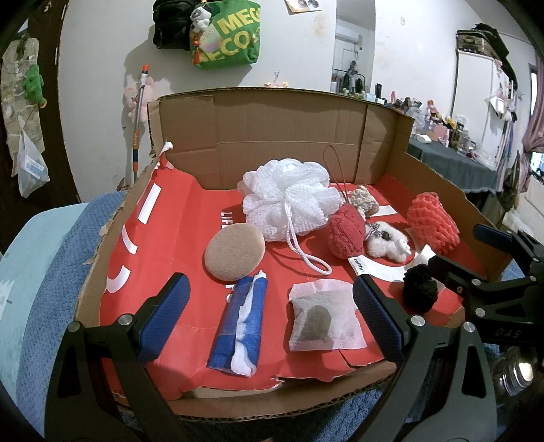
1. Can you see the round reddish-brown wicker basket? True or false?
False.
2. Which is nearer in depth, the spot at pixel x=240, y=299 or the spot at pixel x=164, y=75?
The spot at pixel x=240, y=299.
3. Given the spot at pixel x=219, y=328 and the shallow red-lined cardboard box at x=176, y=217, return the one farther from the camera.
The shallow red-lined cardboard box at x=176, y=217.
